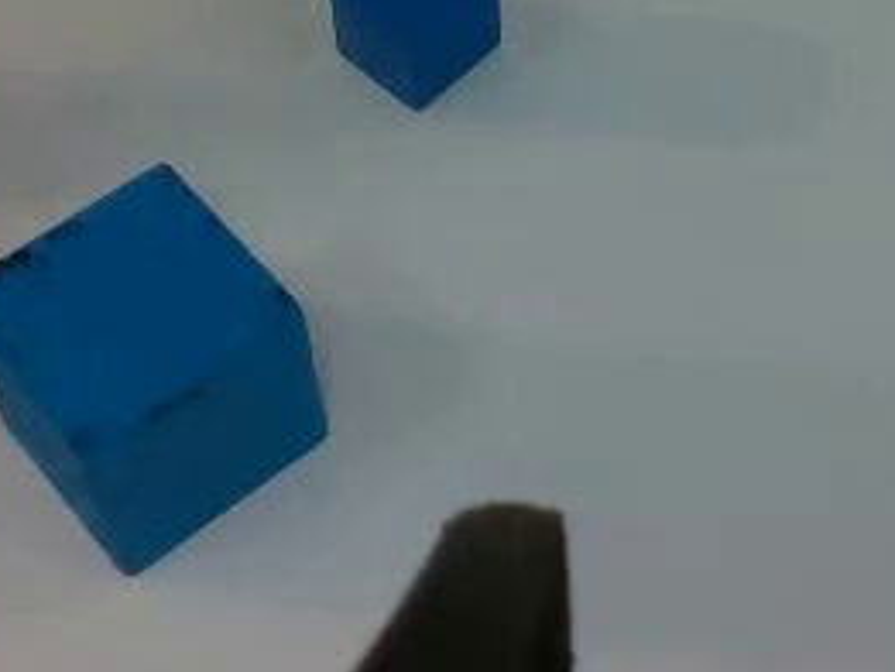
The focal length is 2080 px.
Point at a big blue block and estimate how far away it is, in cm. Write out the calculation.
Location: (142, 354)
Edge pixels: (53, 228), (245, 495)
Span in pixels = √((245 - 53)² + (495 - 228)²) = 329 px
True span ≈ 6.7 cm
Distance from the camera = focal length × true span / span in pixels = 2080 × 6.7 / 329 = 42.4 cm
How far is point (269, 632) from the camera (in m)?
0.411
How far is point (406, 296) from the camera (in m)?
0.462
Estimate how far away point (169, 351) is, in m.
0.395
